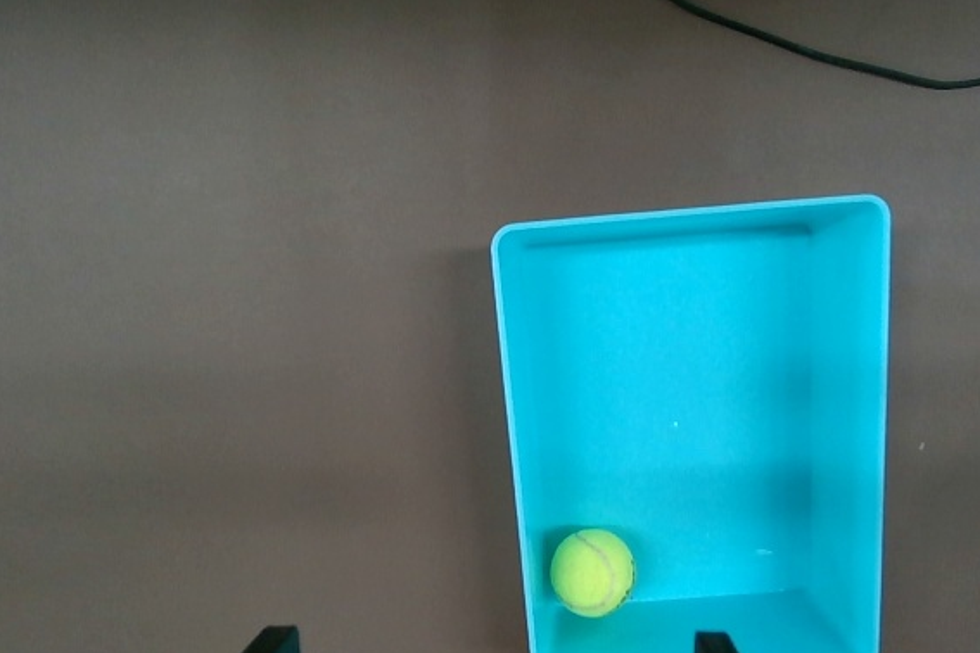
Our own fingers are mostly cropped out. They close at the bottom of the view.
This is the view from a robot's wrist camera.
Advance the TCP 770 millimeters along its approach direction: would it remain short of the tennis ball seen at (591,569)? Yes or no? no
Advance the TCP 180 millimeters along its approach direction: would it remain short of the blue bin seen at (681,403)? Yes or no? yes
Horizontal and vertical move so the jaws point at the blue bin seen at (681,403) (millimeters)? 120 millimeters right, 18 millimeters up
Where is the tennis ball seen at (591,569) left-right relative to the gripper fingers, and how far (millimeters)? 47 millimeters right
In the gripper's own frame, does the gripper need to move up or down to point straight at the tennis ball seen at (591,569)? down
